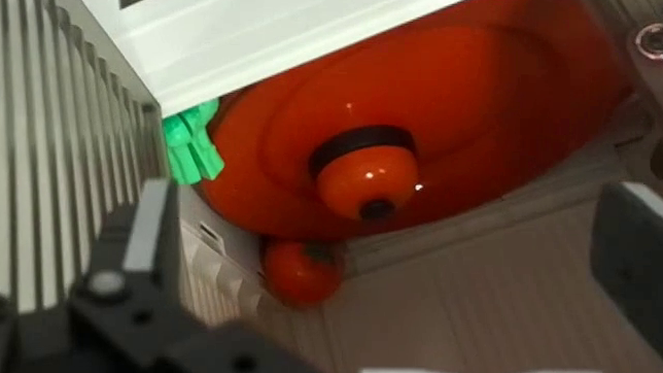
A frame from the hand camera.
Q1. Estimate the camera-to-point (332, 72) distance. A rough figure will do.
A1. 41 centimeters

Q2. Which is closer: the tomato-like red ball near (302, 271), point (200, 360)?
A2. point (200, 360)

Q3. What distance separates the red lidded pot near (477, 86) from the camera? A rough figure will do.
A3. 46 centimeters

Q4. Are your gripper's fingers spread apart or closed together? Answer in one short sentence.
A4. The gripper's fingers are spread apart.

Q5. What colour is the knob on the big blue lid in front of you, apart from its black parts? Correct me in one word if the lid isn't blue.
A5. Orange-red

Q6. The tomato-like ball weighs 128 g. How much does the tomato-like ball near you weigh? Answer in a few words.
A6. 128 g

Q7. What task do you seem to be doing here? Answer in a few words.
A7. Picking or placing kitchen items

